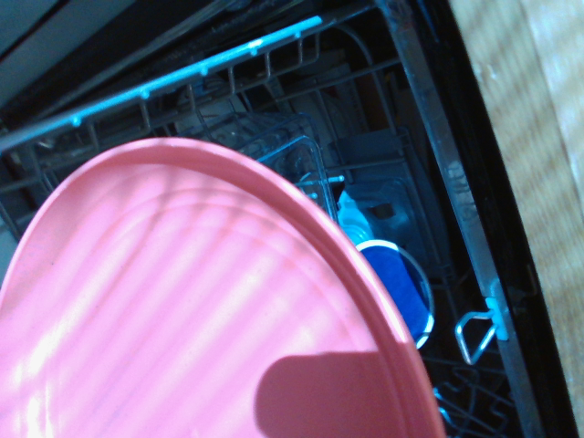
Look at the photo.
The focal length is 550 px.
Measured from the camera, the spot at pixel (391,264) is 15.6 in away.
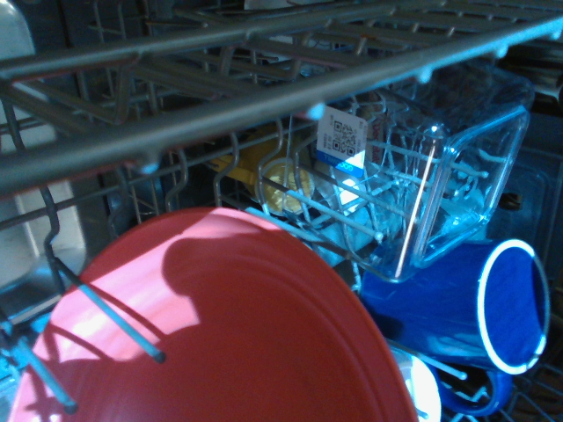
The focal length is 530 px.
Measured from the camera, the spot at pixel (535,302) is 13.5 in away.
